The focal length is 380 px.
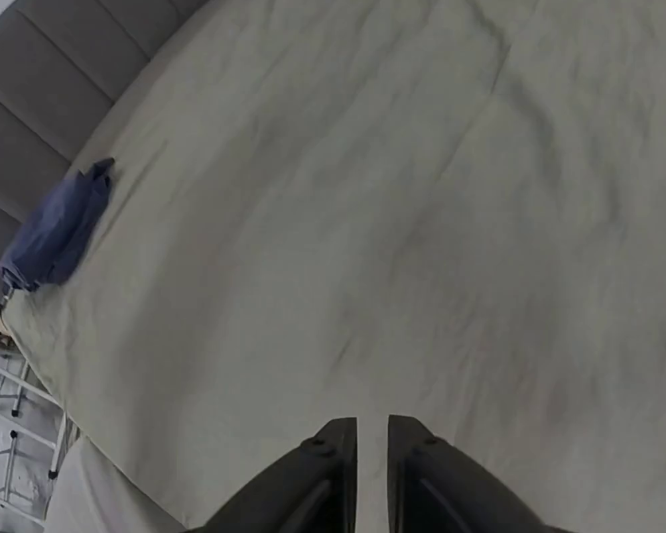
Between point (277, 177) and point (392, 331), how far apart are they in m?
0.162

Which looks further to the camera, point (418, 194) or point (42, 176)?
point (42, 176)

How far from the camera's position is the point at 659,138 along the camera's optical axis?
0.161 metres

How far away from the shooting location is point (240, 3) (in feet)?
2.057

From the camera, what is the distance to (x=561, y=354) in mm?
149

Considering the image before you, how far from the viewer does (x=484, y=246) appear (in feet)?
0.624

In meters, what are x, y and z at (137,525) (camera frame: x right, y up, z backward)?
(-0.158, -0.200, -0.230)

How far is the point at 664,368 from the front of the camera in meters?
0.122

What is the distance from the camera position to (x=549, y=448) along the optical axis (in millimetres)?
135

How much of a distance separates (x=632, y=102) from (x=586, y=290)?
0.458ft

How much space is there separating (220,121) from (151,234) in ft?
0.472

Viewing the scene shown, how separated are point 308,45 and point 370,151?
0.705 ft

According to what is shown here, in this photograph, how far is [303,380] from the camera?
0.207 metres

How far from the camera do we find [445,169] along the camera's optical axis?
0.733 feet

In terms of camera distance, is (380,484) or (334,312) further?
(334,312)

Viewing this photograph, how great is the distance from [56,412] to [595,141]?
5.429 feet

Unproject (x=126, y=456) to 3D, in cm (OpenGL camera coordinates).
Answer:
(-16.5, -14.7, -24.9)

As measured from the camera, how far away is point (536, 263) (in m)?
0.173

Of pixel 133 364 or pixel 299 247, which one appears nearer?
pixel 299 247

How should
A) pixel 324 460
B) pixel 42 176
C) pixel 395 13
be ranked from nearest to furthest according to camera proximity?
pixel 324 460 < pixel 395 13 < pixel 42 176

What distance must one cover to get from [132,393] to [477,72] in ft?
1.206

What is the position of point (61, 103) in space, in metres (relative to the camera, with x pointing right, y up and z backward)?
(-0.576, 0.336, -0.627)

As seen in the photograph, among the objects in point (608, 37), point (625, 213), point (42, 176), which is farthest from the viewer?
point (42, 176)
